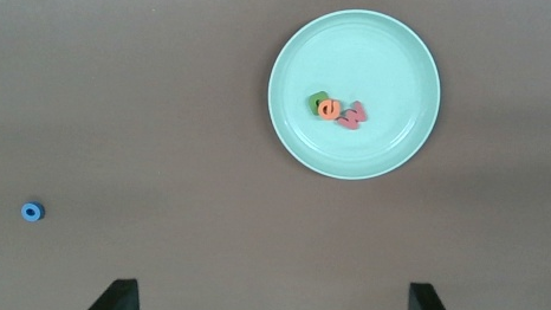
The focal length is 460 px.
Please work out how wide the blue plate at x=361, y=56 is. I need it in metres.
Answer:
Best guess: 0.197 m.
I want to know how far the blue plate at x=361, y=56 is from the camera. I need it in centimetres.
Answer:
It's about 53.4 cm away.
